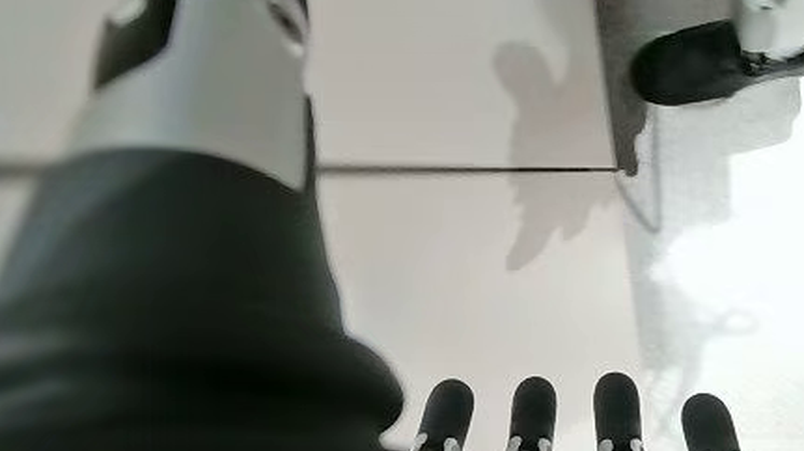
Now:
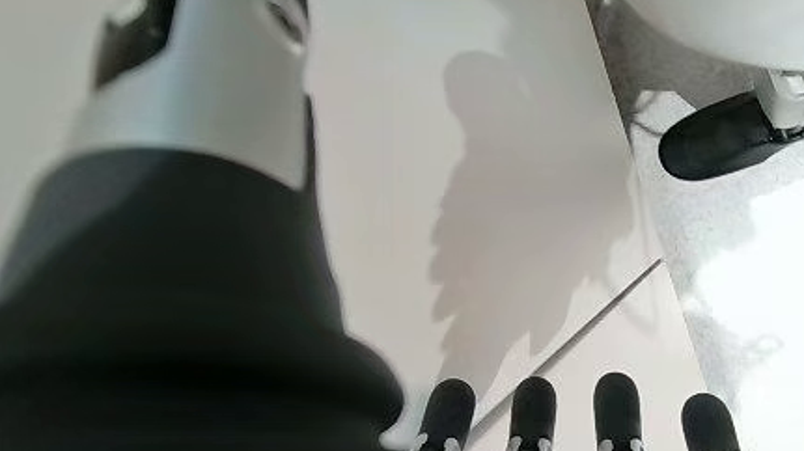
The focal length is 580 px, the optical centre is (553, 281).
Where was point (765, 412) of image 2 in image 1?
[691, 348]
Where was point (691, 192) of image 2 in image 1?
[662, 126]
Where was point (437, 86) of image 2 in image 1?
out of view
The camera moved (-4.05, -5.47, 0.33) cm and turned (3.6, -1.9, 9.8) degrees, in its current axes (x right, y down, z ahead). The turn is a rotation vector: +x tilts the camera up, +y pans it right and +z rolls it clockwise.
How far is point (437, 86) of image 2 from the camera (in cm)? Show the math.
Same point in image 1: out of view, so can't triangulate
Depth ≈ 23.6 cm
